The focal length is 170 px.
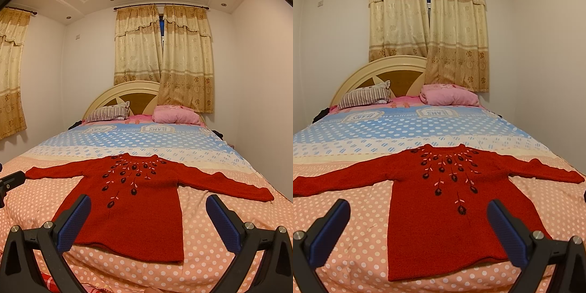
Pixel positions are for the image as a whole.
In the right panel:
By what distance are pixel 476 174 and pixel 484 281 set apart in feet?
1.013

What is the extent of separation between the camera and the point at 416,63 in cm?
180.1

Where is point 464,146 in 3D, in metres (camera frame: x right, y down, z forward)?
(0.108, 0.002, 0.700)

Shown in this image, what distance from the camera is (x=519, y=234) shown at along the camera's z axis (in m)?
0.072

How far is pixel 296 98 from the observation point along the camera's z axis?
1.561m

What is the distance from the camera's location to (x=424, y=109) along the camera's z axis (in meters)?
1.345

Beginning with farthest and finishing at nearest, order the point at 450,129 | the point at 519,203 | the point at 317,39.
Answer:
the point at 317,39
the point at 450,129
the point at 519,203

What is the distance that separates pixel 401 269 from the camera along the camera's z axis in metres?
0.227

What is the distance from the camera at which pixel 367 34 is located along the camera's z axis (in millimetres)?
1588

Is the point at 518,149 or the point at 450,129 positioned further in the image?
the point at 450,129

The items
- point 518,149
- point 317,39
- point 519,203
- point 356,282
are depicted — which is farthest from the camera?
point 317,39

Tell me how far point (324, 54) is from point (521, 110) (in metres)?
2.833

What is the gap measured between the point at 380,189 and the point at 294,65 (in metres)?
2.373

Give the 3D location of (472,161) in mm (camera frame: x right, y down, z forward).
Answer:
(120, 54, 593)

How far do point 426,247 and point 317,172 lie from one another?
18.79 inches

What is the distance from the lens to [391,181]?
1.530 feet

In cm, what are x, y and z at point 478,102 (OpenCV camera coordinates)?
(40.6, -45.4, 162.4)

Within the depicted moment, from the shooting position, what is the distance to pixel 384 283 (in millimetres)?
210

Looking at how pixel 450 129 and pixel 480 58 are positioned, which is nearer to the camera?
pixel 450 129

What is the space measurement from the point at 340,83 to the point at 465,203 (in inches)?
85.21

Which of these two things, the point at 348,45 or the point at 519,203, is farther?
the point at 348,45

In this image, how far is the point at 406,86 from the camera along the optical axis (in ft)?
6.215

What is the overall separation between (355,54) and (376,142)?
167.9 centimetres
